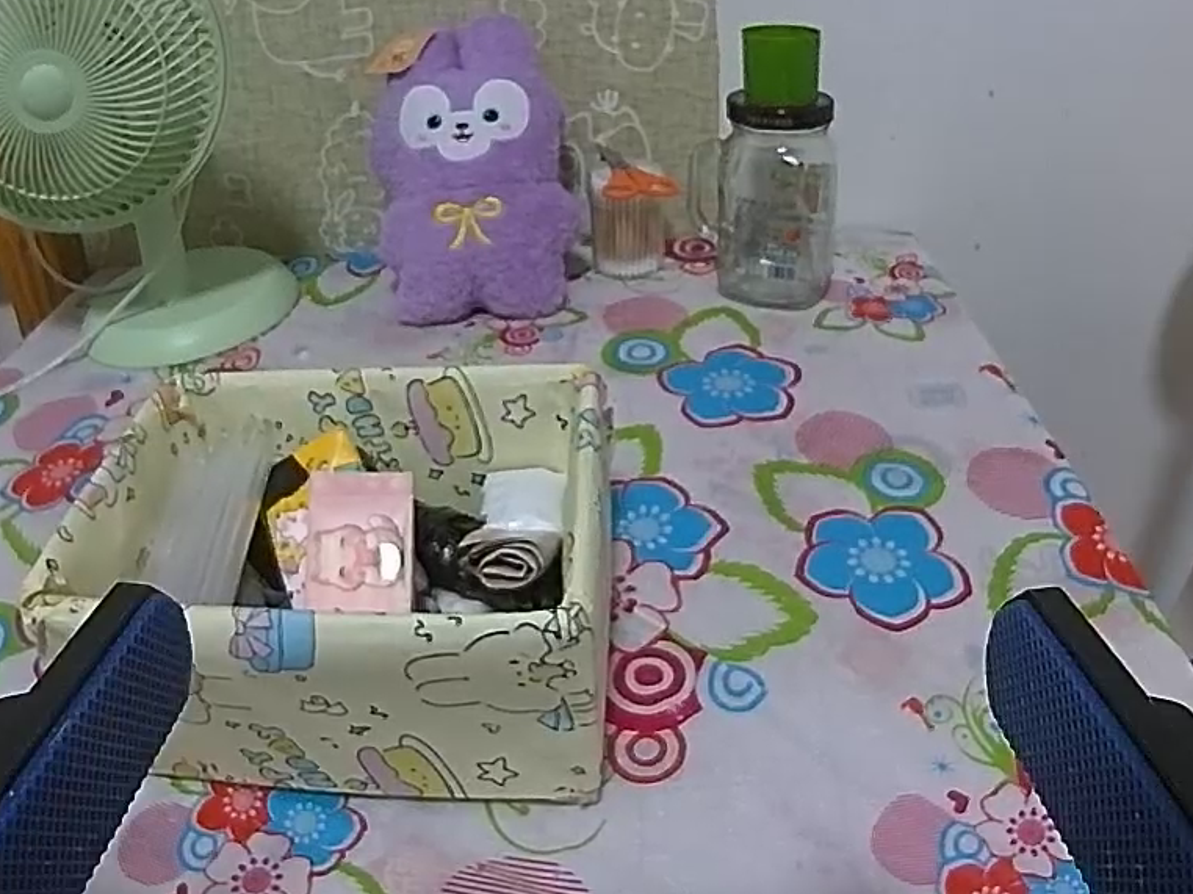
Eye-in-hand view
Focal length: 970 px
1. After turning this image a quarter turn clockwise, is the purple plush bunny @ (473,183) below or above the green desk fan @ (71,126)?
Below
2. If the purple plush bunny @ (473,183) were packed so it is in the same image column as the green desk fan @ (71,126), would that mean pushing it right?
No
3. Which side of the image centre is crowded by the pale yellow fabric box @ (407,697), right or left?
Left
